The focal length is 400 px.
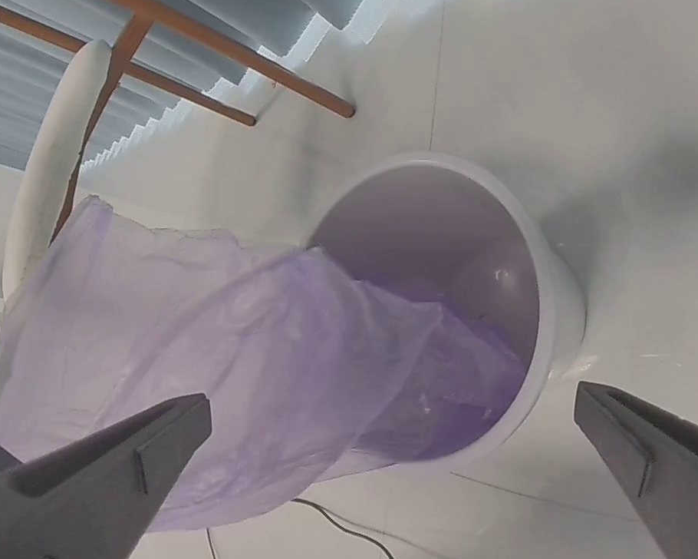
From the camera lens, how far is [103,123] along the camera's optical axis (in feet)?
4.968

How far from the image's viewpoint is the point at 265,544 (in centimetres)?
68.3

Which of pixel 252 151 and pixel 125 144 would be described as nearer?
pixel 252 151

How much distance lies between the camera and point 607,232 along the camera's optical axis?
14.96 inches

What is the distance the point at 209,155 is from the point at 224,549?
3.108ft

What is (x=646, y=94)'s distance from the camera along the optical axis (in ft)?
1.139

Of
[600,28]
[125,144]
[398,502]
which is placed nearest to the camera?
[600,28]

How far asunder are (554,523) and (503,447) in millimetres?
104

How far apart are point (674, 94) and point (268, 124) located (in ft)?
2.605

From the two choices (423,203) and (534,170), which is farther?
(534,170)

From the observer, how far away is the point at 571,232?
1.344ft

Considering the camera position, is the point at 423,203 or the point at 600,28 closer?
the point at 423,203

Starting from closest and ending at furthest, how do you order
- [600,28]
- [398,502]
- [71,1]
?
[600,28]
[398,502]
[71,1]

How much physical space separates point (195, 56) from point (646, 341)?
1107 millimetres

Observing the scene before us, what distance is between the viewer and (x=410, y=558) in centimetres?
49.0

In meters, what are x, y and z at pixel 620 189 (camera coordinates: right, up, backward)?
(0.301, 0.091, -0.370)

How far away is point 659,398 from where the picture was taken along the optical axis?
0.327 metres

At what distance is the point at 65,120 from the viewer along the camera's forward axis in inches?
14.93

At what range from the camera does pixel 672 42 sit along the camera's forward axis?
1.050ft

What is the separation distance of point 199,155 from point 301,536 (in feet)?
3.174

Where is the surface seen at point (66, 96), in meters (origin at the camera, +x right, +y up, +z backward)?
(-0.342, 0.198, -0.387)

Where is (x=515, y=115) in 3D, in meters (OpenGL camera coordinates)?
(0.220, 0.214, -0.468)

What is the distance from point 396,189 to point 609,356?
0.289 metres
